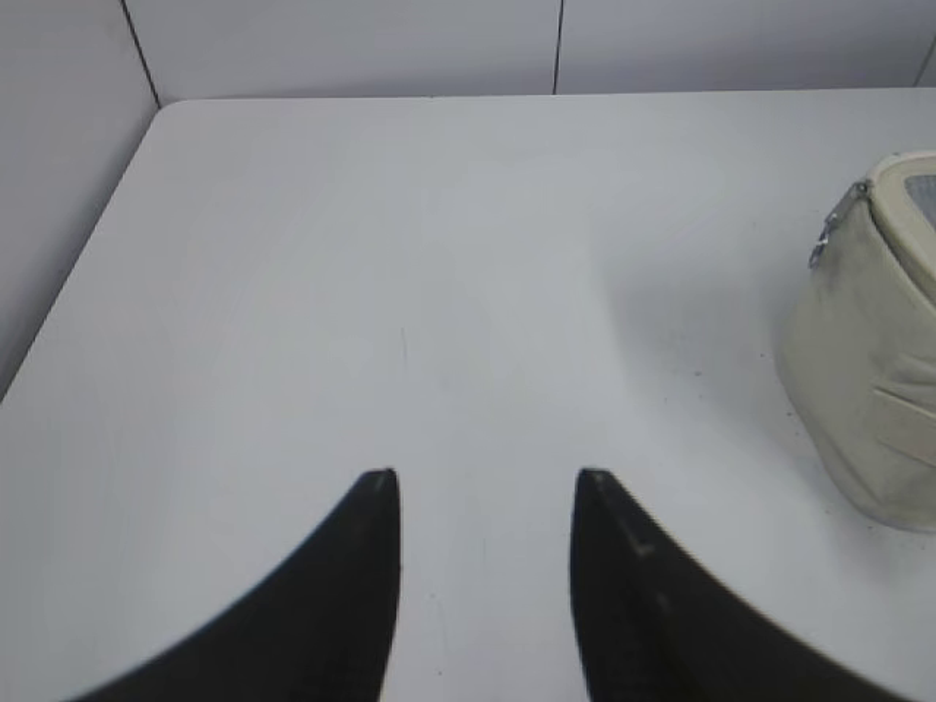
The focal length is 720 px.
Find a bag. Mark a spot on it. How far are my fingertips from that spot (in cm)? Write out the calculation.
Where the fingertips would meet: pixel (484, 539), depth: about 12.0 cm
Bag: pixel (863, 380), depth: about 35.9 cm
Forward = object depth - fingertip depth = 35.9 - 12.0 = 23.9 cm
Right of the fingertips: about 19.3 cm
Down from the fingertips: about -0.9 cm
Total distance = sqrt(forward^2 + right^2 + down^2) = sqrt(23.9^2 + 19.3^2 + (-0.9)^2) = 30.7 cm
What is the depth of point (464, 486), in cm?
41.1
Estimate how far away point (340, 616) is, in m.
0.08
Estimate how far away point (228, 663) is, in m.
0.07
